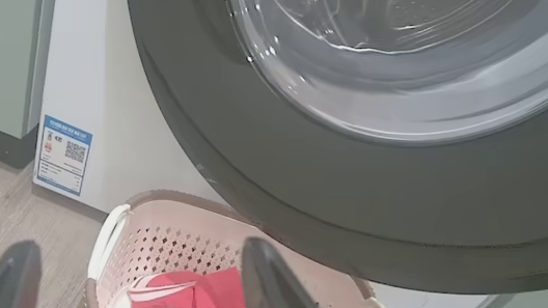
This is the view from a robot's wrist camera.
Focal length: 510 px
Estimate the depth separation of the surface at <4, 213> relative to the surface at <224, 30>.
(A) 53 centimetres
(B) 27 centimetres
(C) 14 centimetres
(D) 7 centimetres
C

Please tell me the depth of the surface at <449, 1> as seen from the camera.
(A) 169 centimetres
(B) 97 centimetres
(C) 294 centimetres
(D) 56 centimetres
D

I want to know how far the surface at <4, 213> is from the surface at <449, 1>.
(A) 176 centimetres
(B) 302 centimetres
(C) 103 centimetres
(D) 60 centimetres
D

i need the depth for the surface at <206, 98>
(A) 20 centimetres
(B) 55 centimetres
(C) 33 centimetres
B

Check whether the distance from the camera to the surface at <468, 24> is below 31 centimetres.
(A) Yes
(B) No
B

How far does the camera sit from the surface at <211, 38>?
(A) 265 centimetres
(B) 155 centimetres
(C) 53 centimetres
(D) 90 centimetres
C

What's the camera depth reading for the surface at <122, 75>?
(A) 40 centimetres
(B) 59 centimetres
B

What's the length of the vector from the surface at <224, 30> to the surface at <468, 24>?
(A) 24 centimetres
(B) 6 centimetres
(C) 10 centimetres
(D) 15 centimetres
A

